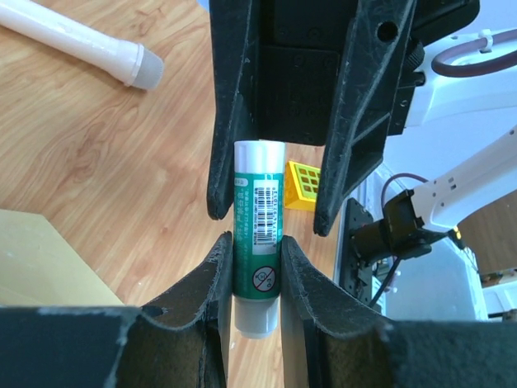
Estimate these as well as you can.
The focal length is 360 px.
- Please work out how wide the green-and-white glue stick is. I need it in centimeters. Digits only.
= 1.7
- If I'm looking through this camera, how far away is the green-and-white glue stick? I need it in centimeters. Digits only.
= 12.9
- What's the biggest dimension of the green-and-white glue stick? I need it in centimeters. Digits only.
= 7.5
